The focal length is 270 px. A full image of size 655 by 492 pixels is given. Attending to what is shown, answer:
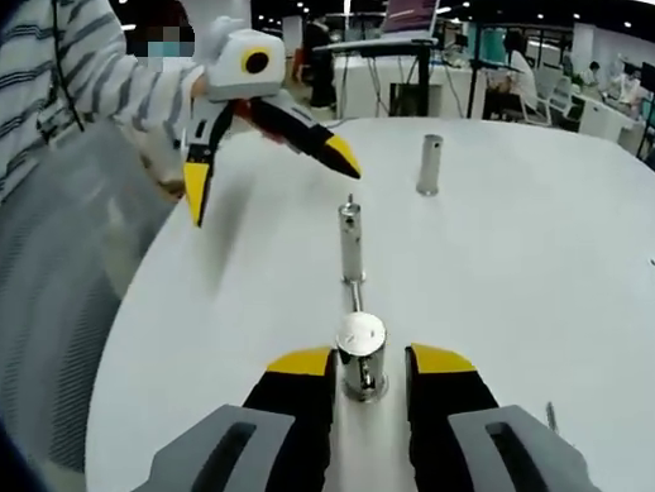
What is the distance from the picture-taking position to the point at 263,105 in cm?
23.6

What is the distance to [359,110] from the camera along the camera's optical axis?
1.881 metres

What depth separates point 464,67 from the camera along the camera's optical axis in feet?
4.655

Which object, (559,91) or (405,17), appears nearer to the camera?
(405,17)

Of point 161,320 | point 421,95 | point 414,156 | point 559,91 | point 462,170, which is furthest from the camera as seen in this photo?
point 559,91

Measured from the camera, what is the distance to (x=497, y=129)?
440 millimetres

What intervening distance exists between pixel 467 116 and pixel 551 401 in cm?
201.2

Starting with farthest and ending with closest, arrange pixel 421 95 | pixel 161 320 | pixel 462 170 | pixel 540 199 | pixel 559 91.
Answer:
1. pixel 559 91
2. pixel 421 95
3. pixel 462 170
4. pixel 540 199
5. pixel 161 320

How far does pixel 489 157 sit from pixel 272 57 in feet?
1.100

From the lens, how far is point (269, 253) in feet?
0.753

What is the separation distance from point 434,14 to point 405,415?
69.1 cm

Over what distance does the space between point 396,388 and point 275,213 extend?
0.671ft

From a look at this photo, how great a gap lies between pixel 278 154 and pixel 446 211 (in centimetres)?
26.6

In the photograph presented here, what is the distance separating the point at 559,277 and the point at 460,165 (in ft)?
0.697

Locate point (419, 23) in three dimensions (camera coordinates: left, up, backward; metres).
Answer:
(-0.204, 0.543, -0.457)

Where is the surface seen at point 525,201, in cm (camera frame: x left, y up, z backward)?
(-22.9, 4.9, -24.8)

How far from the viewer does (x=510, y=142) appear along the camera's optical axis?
0.388 metres

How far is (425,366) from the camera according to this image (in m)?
0.090

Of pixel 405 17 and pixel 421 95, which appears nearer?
pixel 405 17

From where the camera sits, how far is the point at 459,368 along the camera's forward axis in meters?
0.083

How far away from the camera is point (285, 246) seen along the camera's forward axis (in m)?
0.235

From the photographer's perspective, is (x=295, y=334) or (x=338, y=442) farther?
(x=295, y=334)

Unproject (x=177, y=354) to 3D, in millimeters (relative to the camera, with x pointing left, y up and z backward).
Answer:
(109, -78, -160)
